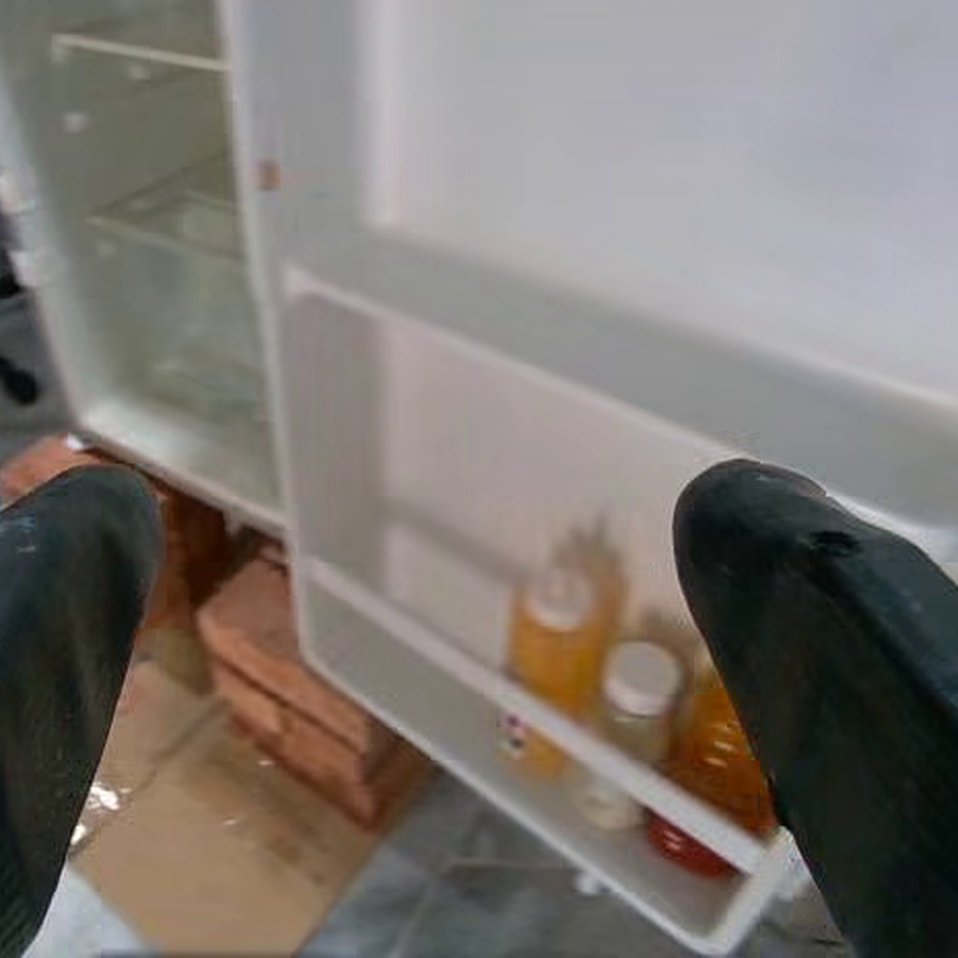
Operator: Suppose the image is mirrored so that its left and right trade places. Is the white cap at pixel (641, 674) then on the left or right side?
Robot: Left.
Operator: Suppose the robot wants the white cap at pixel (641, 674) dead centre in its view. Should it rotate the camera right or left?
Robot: Right.
